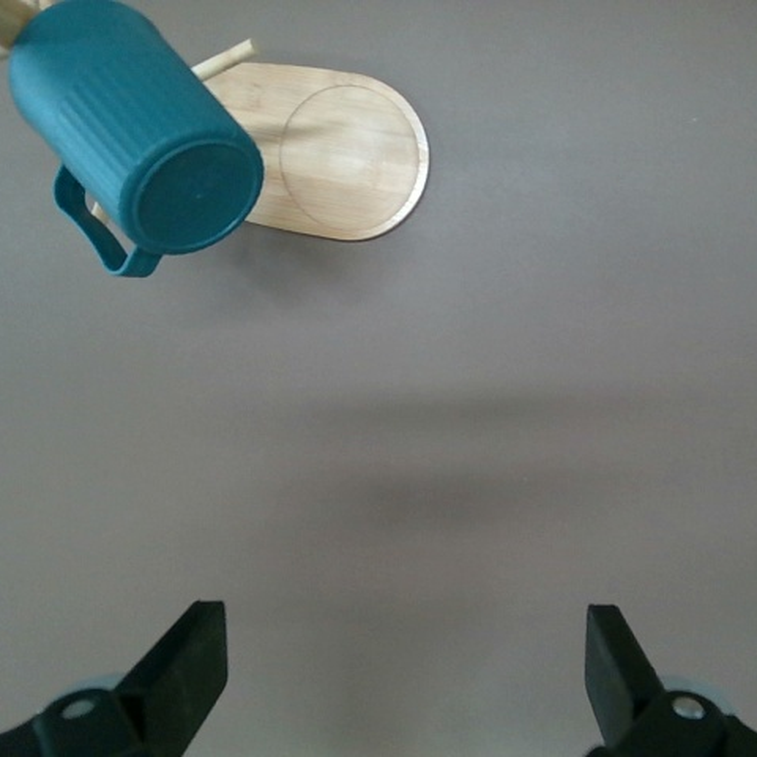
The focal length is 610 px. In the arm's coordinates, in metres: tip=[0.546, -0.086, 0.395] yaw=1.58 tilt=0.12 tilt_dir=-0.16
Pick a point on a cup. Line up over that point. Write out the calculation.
Cup: pixel (136, 133)
Going straight down, the gripper lands at: (445, 361)
Error right in the image ~ -0.125 m
Error up in the image ~ 0.150 m
Image right, in the arm's axes = (cos(yaw), sin(yaw)) = (cos(1.58), sin(1.58)) = (-0.009, 1.000)
Image up, in the arm's axes = (-sin(yaw), cos(yaw)) = (-1.000, -0.009)
Move = error right * image right + error up * image up = -0.125 * (-0.009, 1.000) + 0.150 * (-1.000, -0.009) = (-0.149, -0.126) m
Target = tip + move = (0.546, -0.086) + (-0.149, -0.126) = (0.397, -0.212) m
Distance to move = sqrt((-0.149)**2 + (-0.126)**2) = 0.195 m
Lined up before the move (within 0.02 m)? 0.195 >= 0.02, so no
